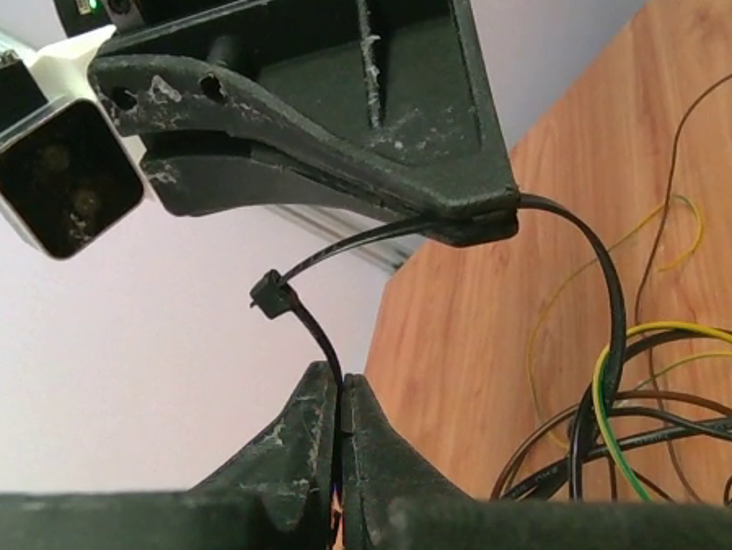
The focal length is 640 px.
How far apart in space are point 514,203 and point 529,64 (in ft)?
2.064

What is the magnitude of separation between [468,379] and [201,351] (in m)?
0.340

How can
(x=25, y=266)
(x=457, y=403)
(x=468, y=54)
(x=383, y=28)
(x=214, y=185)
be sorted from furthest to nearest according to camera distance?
(x=25, y=266)
(x=457, y=403)
(x=214, y=185)
(x=383, y=28)
(x=468, y=54)

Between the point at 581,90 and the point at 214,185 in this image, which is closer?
the point at 214,185

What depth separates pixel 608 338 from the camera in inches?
15.30

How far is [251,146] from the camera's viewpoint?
0.168 metres

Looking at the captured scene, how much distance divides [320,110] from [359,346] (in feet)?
2.308

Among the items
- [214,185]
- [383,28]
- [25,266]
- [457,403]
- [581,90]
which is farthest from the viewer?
[25,266]

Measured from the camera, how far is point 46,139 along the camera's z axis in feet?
0.645

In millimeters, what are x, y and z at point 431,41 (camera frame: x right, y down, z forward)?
(15, -54, 152)

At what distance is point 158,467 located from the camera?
24.88 inches

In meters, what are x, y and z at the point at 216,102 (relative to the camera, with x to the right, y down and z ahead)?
(-0.037, -0.043, 0.158)

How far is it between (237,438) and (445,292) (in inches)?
10.88

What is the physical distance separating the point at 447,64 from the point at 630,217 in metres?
0.328

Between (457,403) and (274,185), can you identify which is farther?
(457,403)

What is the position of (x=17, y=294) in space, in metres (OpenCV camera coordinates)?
(-0.374, 0.021, 0.664)

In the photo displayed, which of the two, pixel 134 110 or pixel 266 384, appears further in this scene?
pixel 266 384

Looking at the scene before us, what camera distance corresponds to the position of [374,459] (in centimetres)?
8.9

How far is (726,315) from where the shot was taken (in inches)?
12.40

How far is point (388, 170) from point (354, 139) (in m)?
0.016

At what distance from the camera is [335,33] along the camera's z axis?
0.165 metres

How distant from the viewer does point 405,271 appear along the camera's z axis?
0.836m

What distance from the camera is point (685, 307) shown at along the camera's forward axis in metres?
0.343
